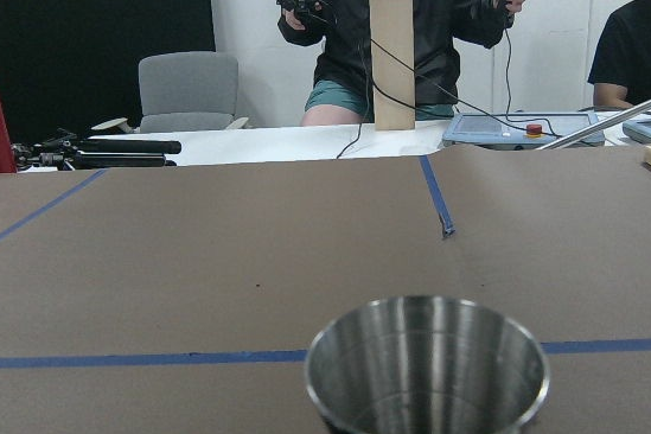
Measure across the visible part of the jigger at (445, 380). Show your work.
Real size: about 4.8 cm
Opposite edges: (306, 380), (548, 380)
Apparent size = 548 - 306 = 242 px
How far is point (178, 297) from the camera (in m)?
0.382
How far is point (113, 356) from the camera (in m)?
0.320
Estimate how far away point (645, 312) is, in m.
0.330
